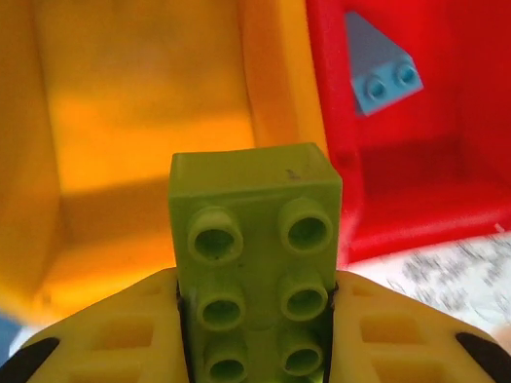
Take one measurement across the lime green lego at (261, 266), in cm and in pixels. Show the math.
Physical span ~ 3.0 cm
Opposite edges: (177, 266), (335, 266)
Span in pixels = 335 - 177 = 158 px
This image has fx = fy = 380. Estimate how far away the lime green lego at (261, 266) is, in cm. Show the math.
Depth = focal length * physical span / span in pixels = 380 * 3.0 / 158 = 7.2 cm
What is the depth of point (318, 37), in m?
0.125
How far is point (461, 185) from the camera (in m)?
0.207
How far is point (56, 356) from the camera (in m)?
0.058
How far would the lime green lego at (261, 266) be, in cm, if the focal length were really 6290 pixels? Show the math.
Depth = focal length * physical span / span in pixels = 6290 * 3.0 / 158 = 119.4 cm
